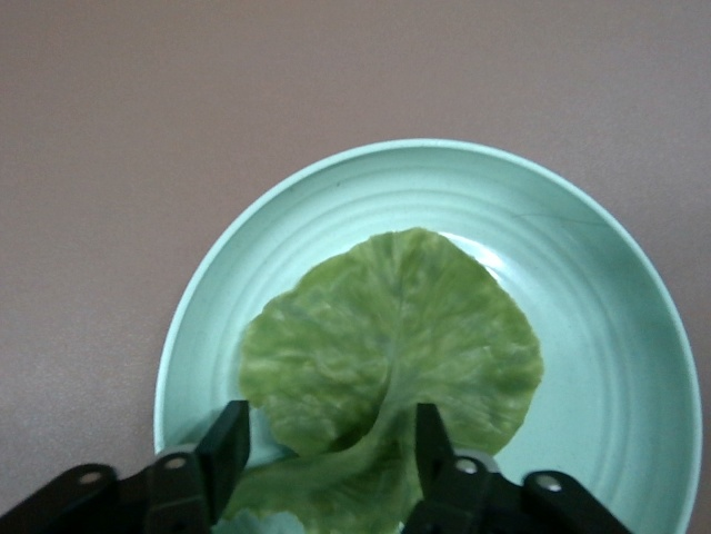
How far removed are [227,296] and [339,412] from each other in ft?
0.200

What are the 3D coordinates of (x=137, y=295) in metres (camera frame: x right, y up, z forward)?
(-0.093, -0.010, 0.179)

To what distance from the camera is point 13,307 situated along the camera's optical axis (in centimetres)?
17.5

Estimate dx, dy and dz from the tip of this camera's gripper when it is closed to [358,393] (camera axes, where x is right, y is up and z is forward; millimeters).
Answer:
(10, 16, 1)

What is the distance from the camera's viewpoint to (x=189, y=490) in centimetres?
10.5

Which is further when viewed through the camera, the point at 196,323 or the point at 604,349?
the point at 604,349

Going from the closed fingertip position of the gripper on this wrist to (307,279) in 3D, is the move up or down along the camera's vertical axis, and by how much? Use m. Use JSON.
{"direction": "up", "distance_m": 0.059}

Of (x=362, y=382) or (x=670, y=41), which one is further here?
(x=670, y=41)

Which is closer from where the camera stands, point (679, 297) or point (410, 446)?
point (410, 446)

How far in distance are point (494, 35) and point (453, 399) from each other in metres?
0.171

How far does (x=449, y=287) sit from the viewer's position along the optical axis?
17.1 cm

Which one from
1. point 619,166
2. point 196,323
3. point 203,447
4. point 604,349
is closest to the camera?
point 203,447

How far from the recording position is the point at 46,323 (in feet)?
0.574

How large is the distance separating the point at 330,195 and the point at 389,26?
9.7 cm

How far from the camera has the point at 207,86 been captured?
0.635ft

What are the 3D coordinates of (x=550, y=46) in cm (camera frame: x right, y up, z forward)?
(9.3, 11.0, 20.8)

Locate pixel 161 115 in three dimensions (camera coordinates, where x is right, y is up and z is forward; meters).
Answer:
(-0.088, 0.070, 0.190)

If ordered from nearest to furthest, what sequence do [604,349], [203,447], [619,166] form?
[203,447] < [604,349] < [619,166]

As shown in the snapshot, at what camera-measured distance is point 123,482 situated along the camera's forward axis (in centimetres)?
11.6

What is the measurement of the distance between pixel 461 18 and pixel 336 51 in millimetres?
64

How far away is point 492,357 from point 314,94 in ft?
0.457

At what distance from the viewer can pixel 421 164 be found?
0.553ft

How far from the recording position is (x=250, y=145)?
19.1cm

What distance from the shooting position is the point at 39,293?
0.176m

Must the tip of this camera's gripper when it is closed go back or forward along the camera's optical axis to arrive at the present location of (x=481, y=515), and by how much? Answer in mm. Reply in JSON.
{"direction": "back", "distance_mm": 65}

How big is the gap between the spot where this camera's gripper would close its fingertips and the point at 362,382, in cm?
2.3

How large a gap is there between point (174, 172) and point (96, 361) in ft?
0.278
